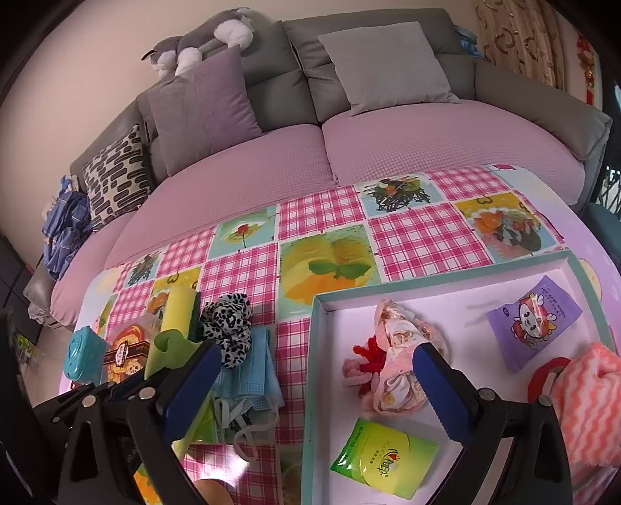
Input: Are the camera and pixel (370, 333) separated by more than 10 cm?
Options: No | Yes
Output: Yes
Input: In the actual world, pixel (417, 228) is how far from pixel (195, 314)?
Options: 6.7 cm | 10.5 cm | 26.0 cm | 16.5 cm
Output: 26.0 cm
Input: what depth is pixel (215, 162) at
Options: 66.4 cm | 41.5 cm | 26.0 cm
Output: 66.4 cm
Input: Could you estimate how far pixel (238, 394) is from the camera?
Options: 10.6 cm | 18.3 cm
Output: 18.3 cm
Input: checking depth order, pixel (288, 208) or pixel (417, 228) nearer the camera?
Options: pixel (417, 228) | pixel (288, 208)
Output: pixel (417, 228)
